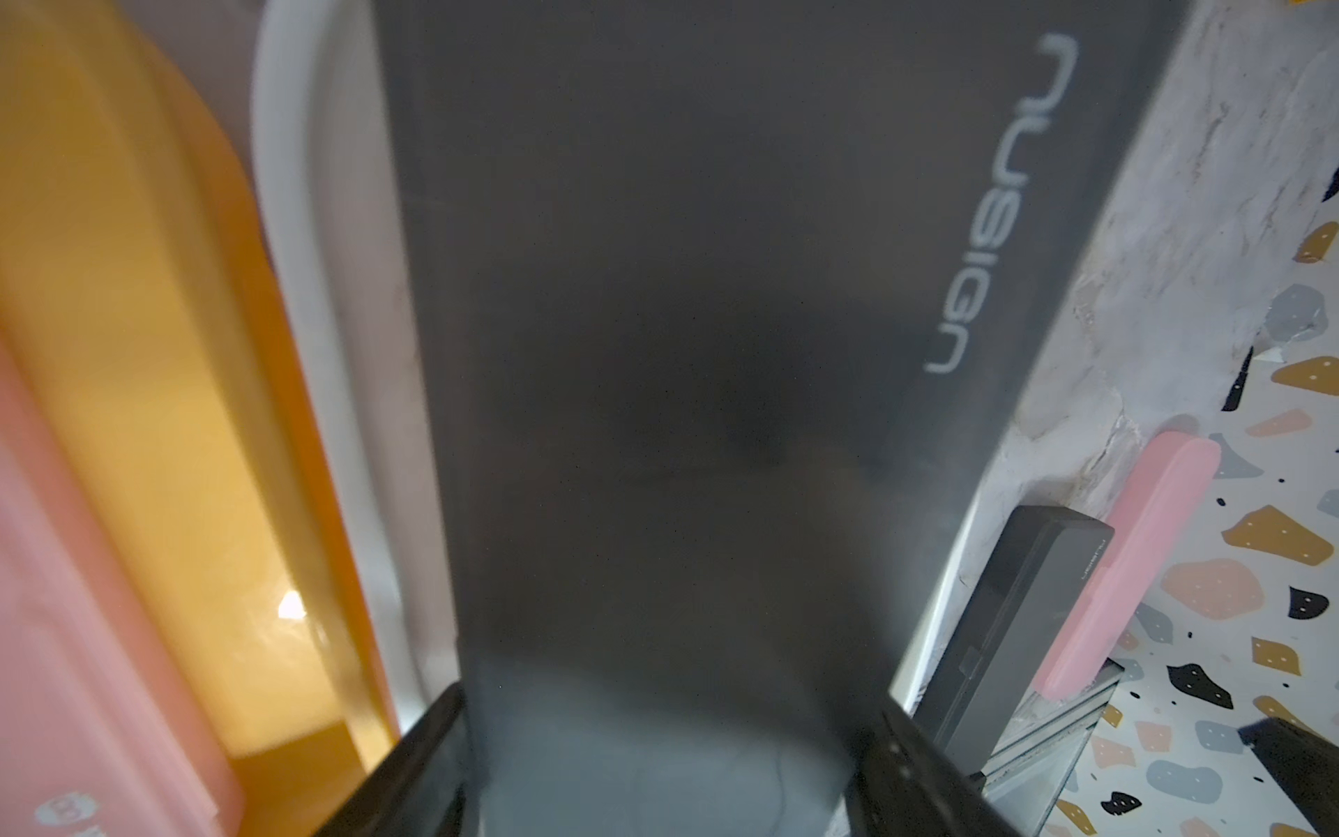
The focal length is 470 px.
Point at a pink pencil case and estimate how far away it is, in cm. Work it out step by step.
Position in the image: (1164, 489)
Opposite edges: (1048, 699), (1193, 436)
Size in the image = sqrt((1193 - 1048)^2 + (699 - 436)^2) = 300 px
True size: about 21.3 cm
Depth = focal length * true size / size in the image = 470 * 21.3 / 300 = 33.4 cm
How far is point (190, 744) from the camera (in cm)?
13.8
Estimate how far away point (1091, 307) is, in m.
0.243
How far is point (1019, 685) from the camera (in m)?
0.321
